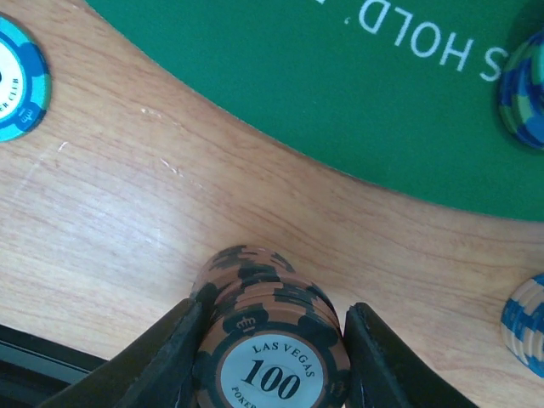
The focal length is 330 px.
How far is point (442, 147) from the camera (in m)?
0.112
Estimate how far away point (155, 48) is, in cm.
10.5
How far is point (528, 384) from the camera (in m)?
0.133
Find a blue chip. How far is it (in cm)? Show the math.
Location: (25, 80)
Edge pixels: (25, 33), (25, 133)
Span in pixels = 133 - 33 = 100 px
Physical span: about 3.1 cm
Distance = focal length * physical span / span in pixels = 330 * 3.1 / 100 = 10.2 cm
